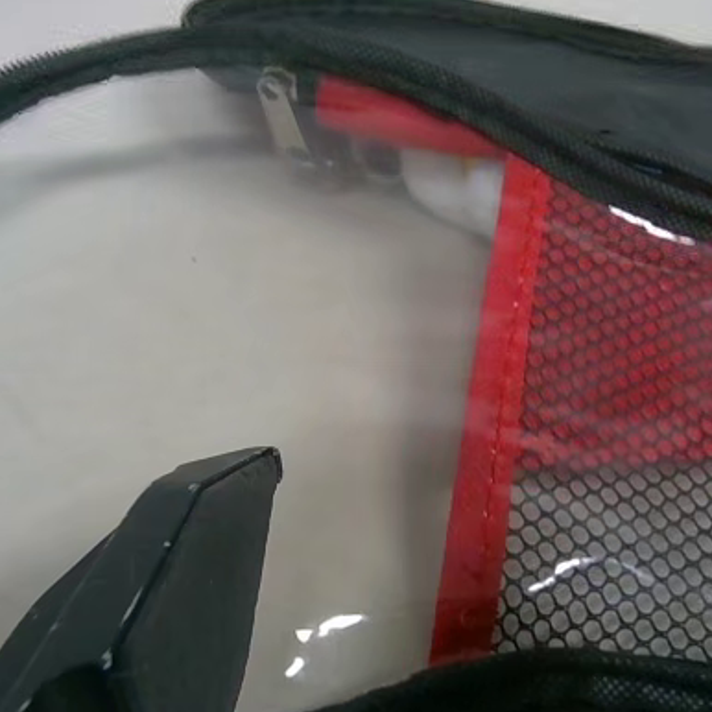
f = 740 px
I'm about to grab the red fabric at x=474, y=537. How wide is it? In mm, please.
11 millimeters.
